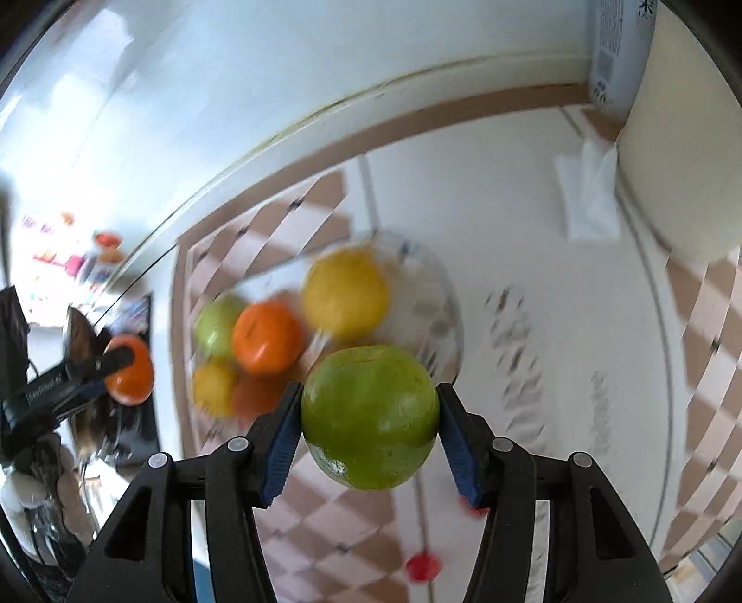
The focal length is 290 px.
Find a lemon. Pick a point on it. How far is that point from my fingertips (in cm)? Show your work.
Where the fingertips would meet: at (371, 394), depth ≈ 12.9 cm
Lemon: at (346, 290), depth ≈ 17.9 cm
Ahead = object depth − fingertip depth = 17.9 − 12.9 = 5.0 cm
Right of the fingertips ≈ -1.5 cm
Down from the fingertips ≈ -5.2 cm
Total distance = √(ahead² + right² + down²) = √(5.0² + (-1.5)² + (-5.2)²) = 7.4 cm
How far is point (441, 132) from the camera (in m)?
0.236
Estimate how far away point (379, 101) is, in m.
0.234
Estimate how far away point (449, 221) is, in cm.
22.2
